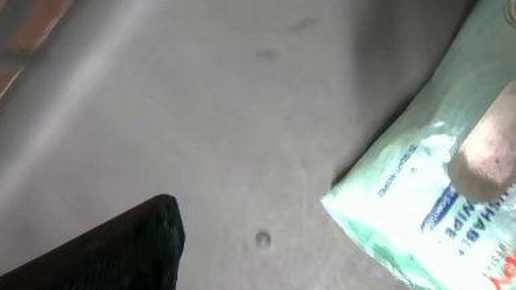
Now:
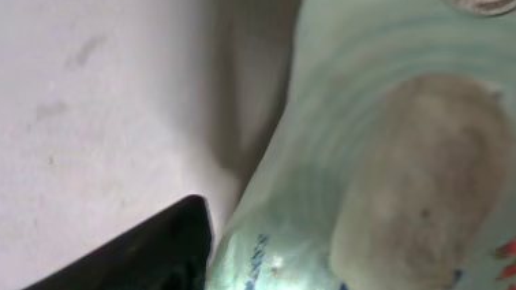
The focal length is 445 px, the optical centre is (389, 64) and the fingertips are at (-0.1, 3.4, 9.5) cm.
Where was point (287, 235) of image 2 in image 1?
[427, 145]
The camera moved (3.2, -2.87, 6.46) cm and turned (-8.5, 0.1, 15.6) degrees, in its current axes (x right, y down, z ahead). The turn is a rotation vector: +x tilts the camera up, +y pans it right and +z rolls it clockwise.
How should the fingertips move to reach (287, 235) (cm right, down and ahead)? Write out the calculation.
Match in image 1: (427, 145)
Lens distortion: small
Without the rotation = (427, 145) rotated by (8.5, -0.1, -15.6) degrees = (437, 66)
Parallax in y = 66 − 235 = -169 px
Pixels from centre = 66 − 64 = 2 px
Depth = (focal length × move down − pixels from centre × move ahead) ÷ parallax = (445 × (-2.87) − 2 × 6.46) ÷ (-169) = (-1277.15 − 12.92) ÷ (-169) = -1290.07 ÷ (-169) = 7.6 cm
Right of the camera = (x − centre x) × depth ÷ focal length = (287 − 389) × 7.6 ÷ 445 = -1.7 cm
Down from the camera = (y − centre y) × depth ÷ focal length = (235 − 64) × 7.6 ÷ 445 = 2.9 cm
Offset = (right, down, depth) − fingertips = (-1.7, 2.9, 7.6) − (-0.1, 3.4, 9.5) = (-1.6, -0.5, -1.9) cm
If I closed now, would that point be between the fingertips? maybe
